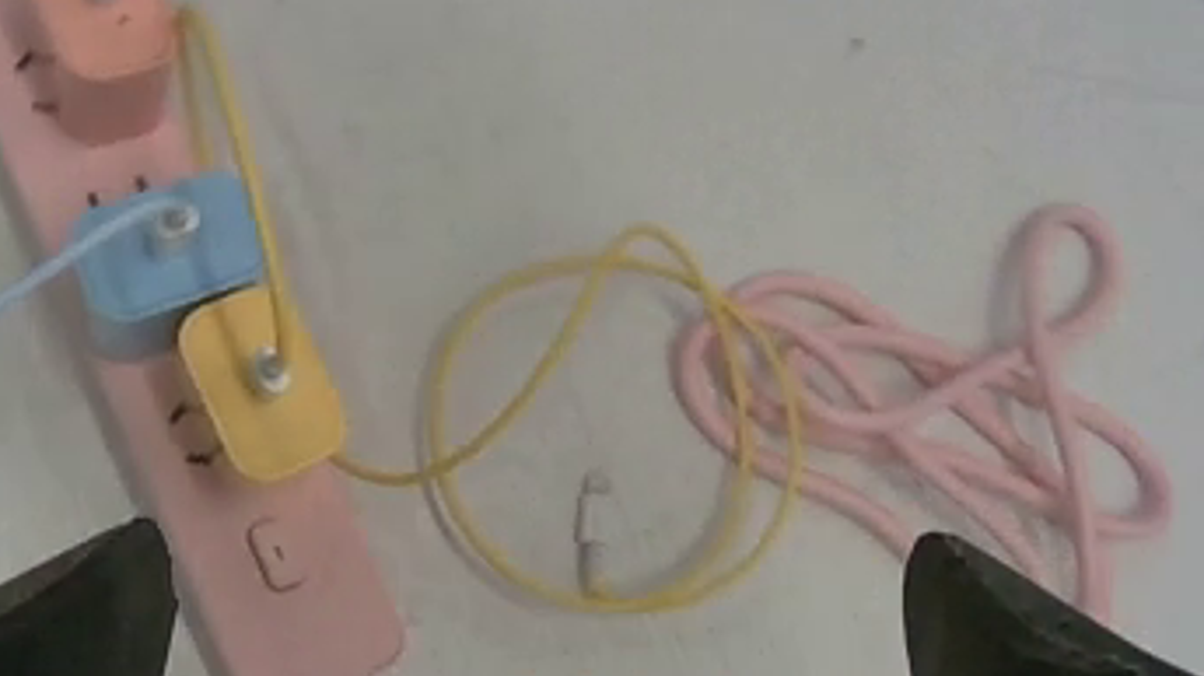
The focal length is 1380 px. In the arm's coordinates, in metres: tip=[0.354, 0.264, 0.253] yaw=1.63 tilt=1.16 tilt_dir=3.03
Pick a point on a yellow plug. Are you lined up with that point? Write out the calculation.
Yellow plug: at (278, 404)
Where the gripper would land, going straight down: (255, 662)
Error right in the picture ≈ -0.005 m
Error up in the picture ≈ 0.055 m
Picture right, in the arm's axes = (cos(yaw), sin(yaw)) = (cos(1.63), sin(1.63)) = (-0.059, 0.998)
Picture up, in the arm's axes = (-sin(yaw), cos(yaw)) = (-0.998, -0.059)
Move = error right × picture right + error up × picture up = -0.005 × (-0.059, 0.998) + 0.055 × (-0.998, -0.059) = (-0.055, -0.008) m
New position = tip + move = (0.354, 0.264) + (-0.055, -0.008) = (0.299, 0.256) m
Distance to move = √((-0.055)² + (-0.008)²) = 0.056 m
Lined up (within 0.02 m)? 0.056 ≥ 0.02, so no
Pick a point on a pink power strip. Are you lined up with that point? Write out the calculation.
Pink power strip: at (285, 597)
Where the gripper would land, going straight down: (255, 662)
Error right in the picture ≈ 0.006 m
Error up in the picture ≈ 0.016 m
Picture right, in the arm's axes = (cos(yaw), sin(yaw)) = (cos(1.63), sin(1.63)) = (-0.059, 0.998)
Picture up, in the arm's axes = (-sin(yaw), cos(yaw)) = (-0.998, -0.059)
Move = error right × picture right + error up × picture up = 0.006 × (-0.059, 0.998) + 0.016 × (-0.998, -0.059) = (-0.016, 0.005) m
New position = tip + move = (0.354, 0.264) + (-0.016, 0.005) = (0.338, 0.269) m
Distance to move = √((-0.016)² + 0.005²) = 0.017 m
Lined up (within 0.02 m)? 0.017 < 0.02, so yes
